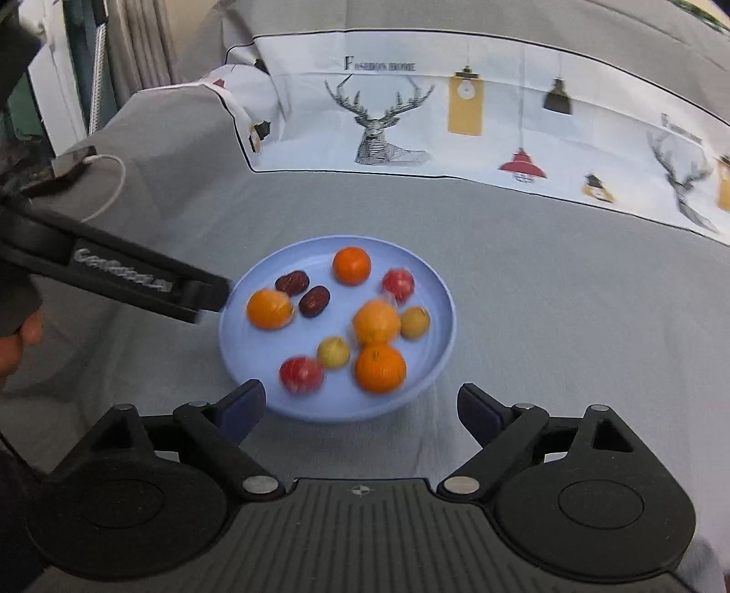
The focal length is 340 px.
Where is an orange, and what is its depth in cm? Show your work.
Location: (378, 365)
Edges: (354, 368), (406, 368)
Apparent size = 406 − 354 = 52 px
Real size ≈ 3.8 cm
Depth = focal length × real size ÷ apparent size = 340 × 3.8 ÷ 52 = 24.8 cm
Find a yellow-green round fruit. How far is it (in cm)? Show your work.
Location: (333, 353)
Edges: (317, 353), (350, 353)
Apparent size = 350 − 317 = 33 px
Real size ≈ 2.5 cm
Depth = focal length × real size ÷ apparent size = 340 × 2.5 ÷ 33 = 25.8 cm
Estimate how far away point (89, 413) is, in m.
0.239
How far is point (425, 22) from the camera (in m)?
0.434
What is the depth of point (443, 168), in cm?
48.9
